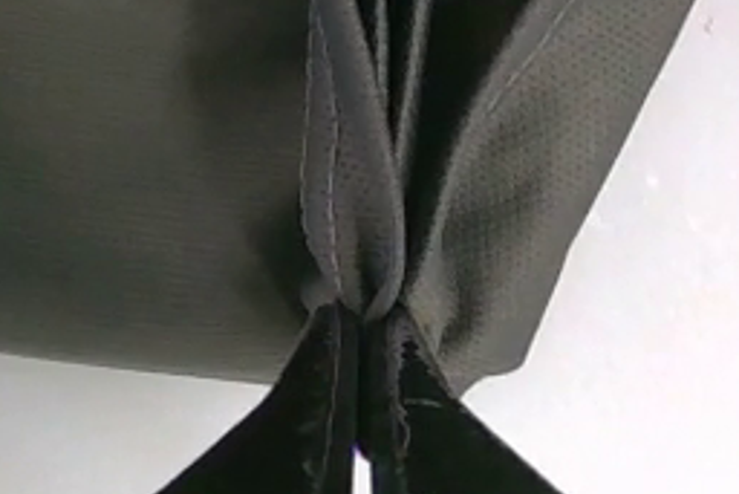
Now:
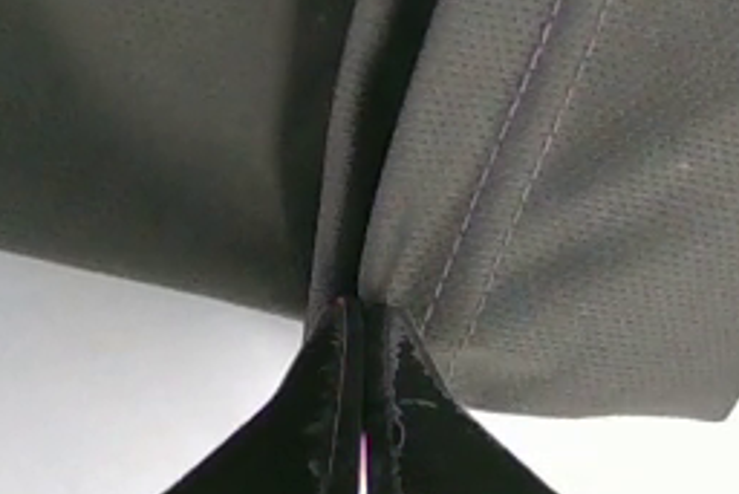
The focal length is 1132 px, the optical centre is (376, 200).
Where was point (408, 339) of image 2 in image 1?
on the gripper
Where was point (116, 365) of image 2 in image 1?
out of view
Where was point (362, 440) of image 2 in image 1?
on the gripper
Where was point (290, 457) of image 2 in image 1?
on the gripper
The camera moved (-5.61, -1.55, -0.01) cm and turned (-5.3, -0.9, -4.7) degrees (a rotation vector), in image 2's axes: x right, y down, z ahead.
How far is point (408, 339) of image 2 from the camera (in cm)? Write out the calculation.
Same point in image 1: it moves with the camera, so can't triangulate
Depth ~ 13.4 cm
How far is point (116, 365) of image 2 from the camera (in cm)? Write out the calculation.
Same point in image 1: out of view, so can't triangulate
Depth ~ 16.8 cm
